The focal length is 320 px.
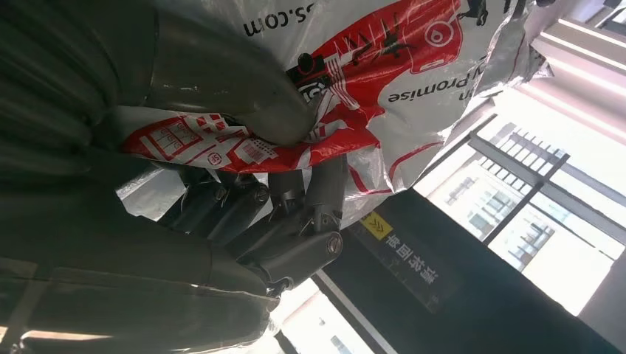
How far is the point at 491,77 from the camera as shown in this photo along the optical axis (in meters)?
0.439
